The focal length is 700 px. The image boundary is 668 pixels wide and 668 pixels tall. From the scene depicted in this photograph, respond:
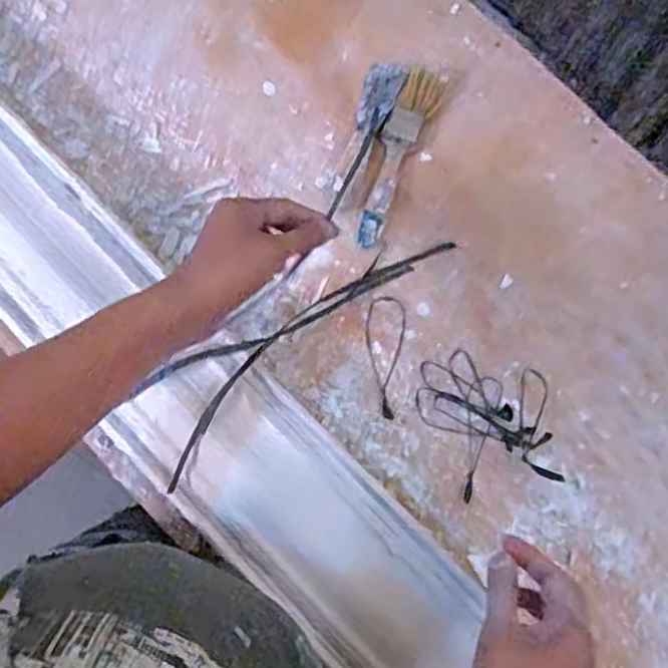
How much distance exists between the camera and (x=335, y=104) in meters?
0.726

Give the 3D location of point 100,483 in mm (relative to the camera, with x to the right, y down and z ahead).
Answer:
(-252, 162, 752)

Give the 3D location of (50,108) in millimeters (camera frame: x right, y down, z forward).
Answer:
(-289, -230, 711)

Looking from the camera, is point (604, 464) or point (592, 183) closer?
point (604, 464)

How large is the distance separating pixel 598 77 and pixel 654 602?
1009 mm

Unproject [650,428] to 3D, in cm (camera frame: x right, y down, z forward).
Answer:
(30.2, 9.0, 66.4)

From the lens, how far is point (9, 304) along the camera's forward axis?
2.030 ft

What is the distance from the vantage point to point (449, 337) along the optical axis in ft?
2.210

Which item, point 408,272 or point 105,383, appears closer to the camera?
point 105,383

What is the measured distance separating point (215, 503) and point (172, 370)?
0.388 ft

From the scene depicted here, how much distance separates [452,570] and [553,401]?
19.3 centimetres

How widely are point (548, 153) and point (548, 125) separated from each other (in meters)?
0.032

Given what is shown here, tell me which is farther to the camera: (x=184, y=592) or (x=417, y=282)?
(x=417, y=282)

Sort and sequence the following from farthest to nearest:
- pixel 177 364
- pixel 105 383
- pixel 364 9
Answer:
pixel 364 9
pixel 177 364
pixel 105 383

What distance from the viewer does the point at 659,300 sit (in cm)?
69.8

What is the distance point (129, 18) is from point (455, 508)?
596 mm

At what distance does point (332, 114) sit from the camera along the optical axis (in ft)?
2.370

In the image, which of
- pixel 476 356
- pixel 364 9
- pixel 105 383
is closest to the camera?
pixel 105 383

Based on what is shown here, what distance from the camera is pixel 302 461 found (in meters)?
0.603

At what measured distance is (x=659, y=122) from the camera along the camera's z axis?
1246 mm

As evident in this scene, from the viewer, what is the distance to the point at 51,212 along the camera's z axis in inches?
24.88

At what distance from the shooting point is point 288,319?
663mm

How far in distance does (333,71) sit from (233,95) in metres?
0.110
